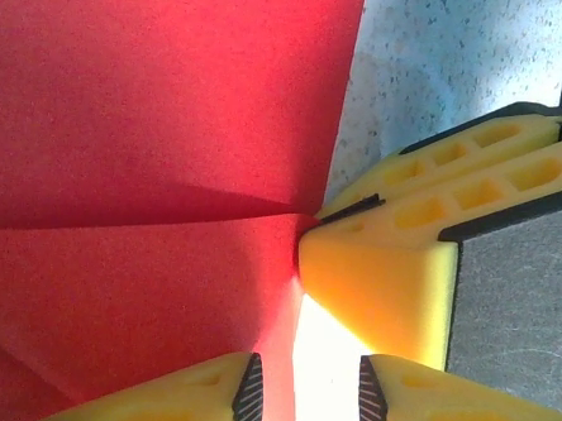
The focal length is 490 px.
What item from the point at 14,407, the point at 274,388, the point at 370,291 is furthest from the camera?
the point at 274,388

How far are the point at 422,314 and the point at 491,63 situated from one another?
128 mm

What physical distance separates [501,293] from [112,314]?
67 millimetres

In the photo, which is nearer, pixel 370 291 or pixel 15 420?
pixel 15 420

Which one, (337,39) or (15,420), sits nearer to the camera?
(15,420)

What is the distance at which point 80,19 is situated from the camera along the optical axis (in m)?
0.07

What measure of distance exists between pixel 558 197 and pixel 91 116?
77 mm

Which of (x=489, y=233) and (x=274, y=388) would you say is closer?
(x=489, y=233)

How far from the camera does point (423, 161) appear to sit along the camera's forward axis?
120mm

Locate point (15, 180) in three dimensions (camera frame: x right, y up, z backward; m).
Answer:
(-0.035, 0.004, -0.067)

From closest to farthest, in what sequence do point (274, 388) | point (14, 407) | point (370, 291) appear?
1. point (14, 407)
2. point (370, 291)
3. point (274, 388)

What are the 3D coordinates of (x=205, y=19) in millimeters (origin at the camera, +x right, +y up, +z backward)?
(-13, 32, -82)

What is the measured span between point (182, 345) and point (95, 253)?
0.03 metres

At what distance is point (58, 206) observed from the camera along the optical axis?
72 mm

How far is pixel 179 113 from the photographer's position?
8.3cm

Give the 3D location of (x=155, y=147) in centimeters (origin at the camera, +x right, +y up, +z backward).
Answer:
(-2.1, 1.0, -8.2)

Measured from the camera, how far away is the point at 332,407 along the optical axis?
5.91 inches

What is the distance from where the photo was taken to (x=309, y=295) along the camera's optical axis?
116mm

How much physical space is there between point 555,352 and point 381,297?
34 millimetres

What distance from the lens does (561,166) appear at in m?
0.09

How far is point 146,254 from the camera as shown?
0.281 feet

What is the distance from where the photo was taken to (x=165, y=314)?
9.2 cm
